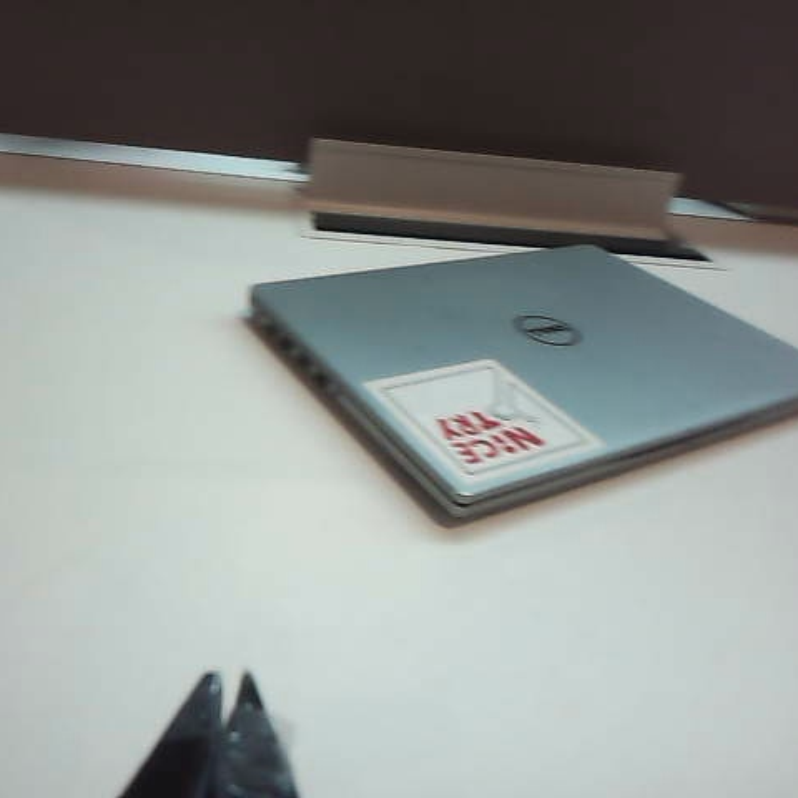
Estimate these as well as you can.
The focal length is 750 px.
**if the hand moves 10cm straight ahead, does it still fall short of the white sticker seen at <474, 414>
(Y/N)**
Y

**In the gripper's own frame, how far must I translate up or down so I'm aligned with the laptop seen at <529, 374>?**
Down: 11.7cm

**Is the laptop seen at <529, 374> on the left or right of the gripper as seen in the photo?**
Right

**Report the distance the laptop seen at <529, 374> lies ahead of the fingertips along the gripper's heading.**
~32.2cm

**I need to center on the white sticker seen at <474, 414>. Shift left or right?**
Right

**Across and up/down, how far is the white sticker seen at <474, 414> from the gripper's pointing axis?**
Right: 9.6cm; down: 11.5cm

